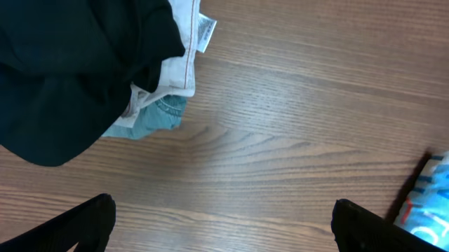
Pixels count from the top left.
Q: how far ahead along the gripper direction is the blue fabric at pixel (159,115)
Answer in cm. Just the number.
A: 16.2
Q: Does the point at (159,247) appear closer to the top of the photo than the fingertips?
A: no
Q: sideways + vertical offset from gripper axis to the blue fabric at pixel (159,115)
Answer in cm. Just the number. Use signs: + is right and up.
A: (-7.2, -2.8)
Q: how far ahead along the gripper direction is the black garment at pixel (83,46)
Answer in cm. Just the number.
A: 9.3
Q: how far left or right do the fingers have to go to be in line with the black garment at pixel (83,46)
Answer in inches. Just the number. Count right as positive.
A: -3.8
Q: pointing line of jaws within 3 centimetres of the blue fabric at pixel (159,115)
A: no
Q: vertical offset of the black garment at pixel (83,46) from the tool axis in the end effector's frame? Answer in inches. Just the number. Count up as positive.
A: 2.1
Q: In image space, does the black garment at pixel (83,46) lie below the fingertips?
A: no
